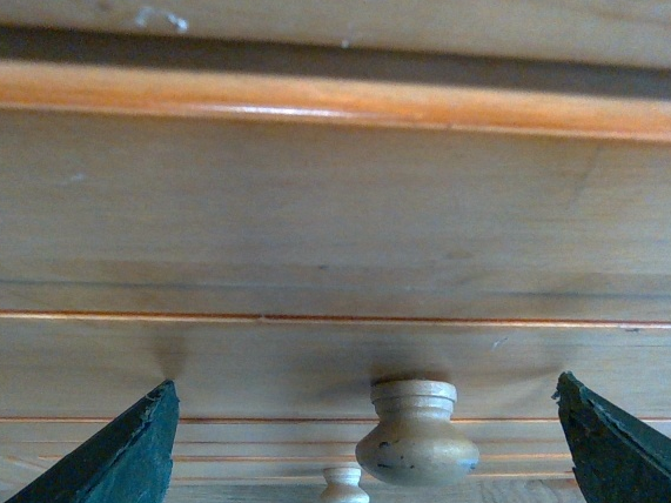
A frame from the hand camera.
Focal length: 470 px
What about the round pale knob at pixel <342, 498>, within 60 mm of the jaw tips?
No.
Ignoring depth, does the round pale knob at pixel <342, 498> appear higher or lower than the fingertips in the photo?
Lower.
